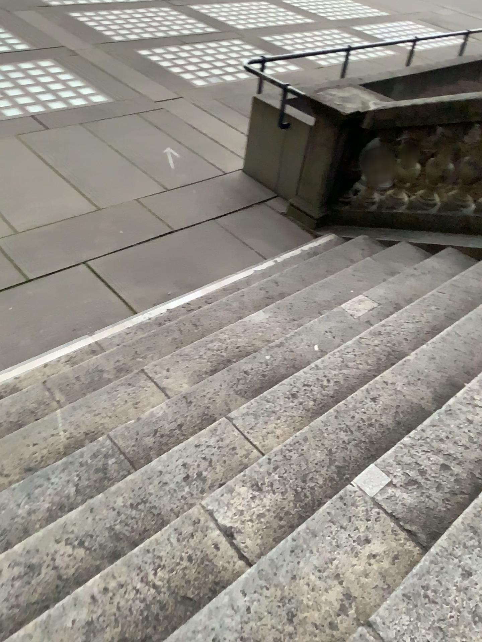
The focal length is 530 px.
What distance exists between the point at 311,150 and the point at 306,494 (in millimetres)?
3493

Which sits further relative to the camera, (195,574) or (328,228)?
(328,228)

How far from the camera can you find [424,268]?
12.3ft

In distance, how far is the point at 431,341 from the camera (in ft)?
8.59

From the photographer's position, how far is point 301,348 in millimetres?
2959

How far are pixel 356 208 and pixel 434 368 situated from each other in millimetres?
2602

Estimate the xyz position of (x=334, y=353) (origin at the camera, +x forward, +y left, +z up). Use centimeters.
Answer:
(275, -48, -20)

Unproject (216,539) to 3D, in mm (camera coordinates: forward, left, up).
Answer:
(1734, 79, -735)

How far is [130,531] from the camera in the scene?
73.0 inches

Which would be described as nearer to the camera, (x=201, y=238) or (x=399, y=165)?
(x=399, y=165)

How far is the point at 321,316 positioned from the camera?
3.32 meters

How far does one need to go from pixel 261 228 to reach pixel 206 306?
1.51m

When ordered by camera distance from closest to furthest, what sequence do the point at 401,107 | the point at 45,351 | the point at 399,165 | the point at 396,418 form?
the point at 396,418
the point at 45,351
the point at 401,107
the point at 399,165

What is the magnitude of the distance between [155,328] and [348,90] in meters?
2.73

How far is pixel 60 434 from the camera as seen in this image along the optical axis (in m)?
2.48

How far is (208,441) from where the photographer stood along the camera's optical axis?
2.20m

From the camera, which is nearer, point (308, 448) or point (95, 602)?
point (95, 602)

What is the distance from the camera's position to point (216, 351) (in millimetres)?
3031

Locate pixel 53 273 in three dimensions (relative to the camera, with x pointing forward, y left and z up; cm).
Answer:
(403, 142, 31)

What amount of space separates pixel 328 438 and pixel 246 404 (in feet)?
1.58

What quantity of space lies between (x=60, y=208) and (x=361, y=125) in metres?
2.67

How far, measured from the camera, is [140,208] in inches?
191

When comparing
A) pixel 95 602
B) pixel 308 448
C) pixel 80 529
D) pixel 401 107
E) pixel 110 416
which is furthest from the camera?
pixel 401 107
